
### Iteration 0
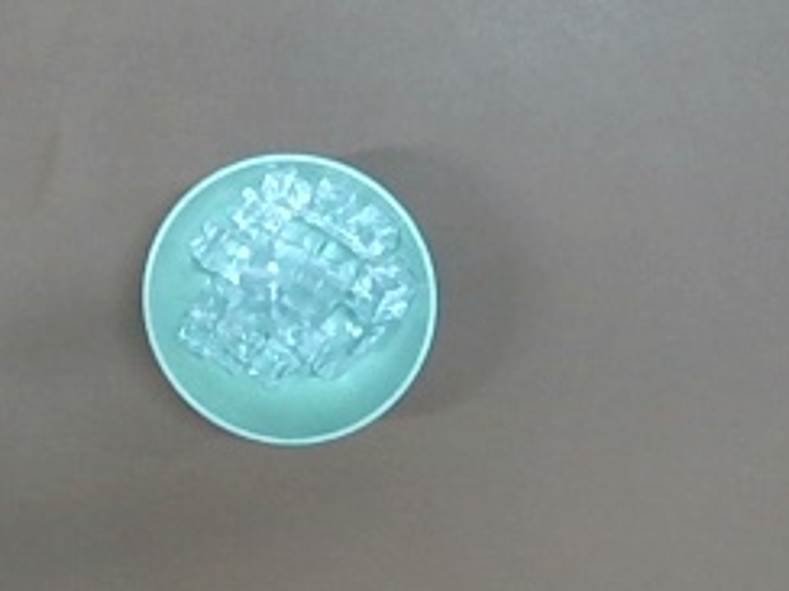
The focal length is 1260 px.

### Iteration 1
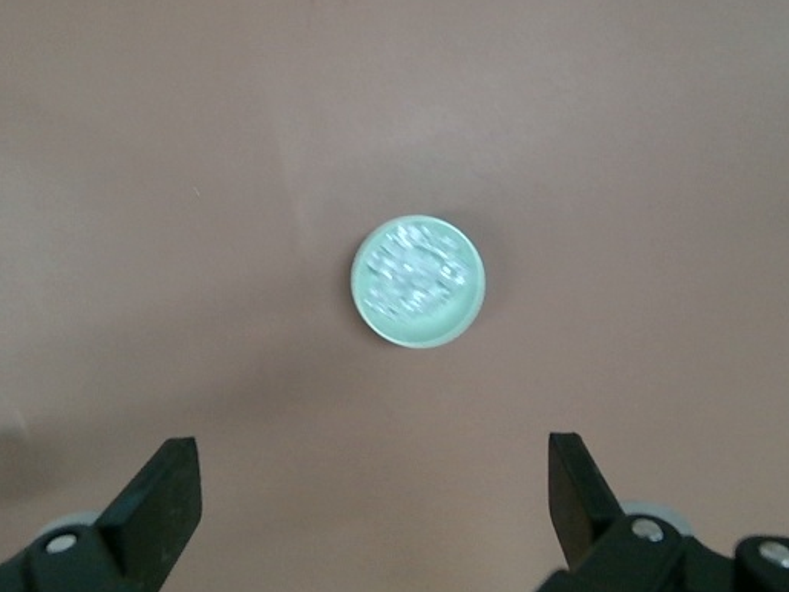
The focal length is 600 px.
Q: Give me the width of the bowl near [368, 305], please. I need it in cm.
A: 13.9
